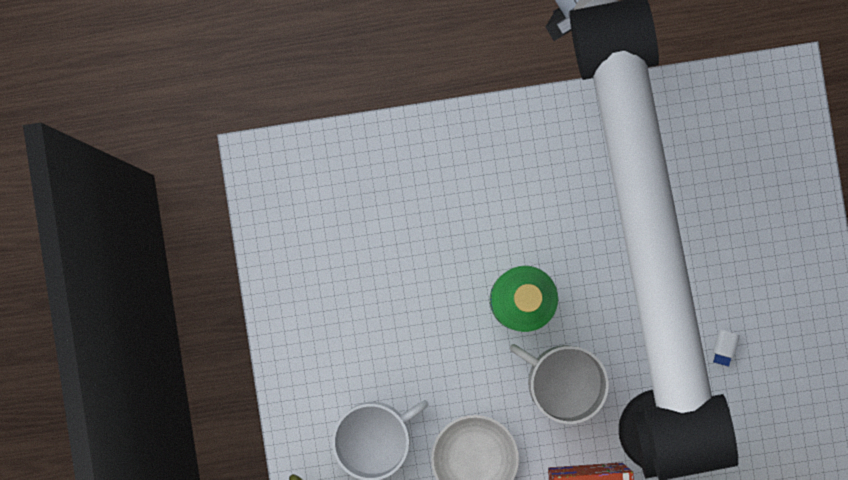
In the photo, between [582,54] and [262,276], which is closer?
[582,54]

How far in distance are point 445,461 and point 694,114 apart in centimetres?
52.1

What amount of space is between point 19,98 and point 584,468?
115.9 cm

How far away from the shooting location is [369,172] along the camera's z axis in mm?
2870

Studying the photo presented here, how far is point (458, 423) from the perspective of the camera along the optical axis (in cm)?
283.9

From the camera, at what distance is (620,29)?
2.499 meters

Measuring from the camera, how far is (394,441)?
285.5 centimetres

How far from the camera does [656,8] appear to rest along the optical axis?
3478mm

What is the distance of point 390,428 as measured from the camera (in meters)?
2.856

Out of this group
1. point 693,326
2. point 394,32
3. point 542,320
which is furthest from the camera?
point 394,32

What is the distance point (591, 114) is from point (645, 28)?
37.8 cm

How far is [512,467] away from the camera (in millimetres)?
2837

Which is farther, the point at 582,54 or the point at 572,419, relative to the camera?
the point at 572,419

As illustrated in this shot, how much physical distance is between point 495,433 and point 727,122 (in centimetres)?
47.3

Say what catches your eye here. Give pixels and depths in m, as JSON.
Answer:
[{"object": "bowl", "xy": [474, 451], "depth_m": 2.853}, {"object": "bottle", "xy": [524, 298], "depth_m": 2.562}]

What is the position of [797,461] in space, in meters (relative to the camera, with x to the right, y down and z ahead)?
(0.454, 0.269, 2.852)

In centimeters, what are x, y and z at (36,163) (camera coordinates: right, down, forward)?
(-41.7, -8.2, 252.6)

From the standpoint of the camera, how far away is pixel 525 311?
2.569 m
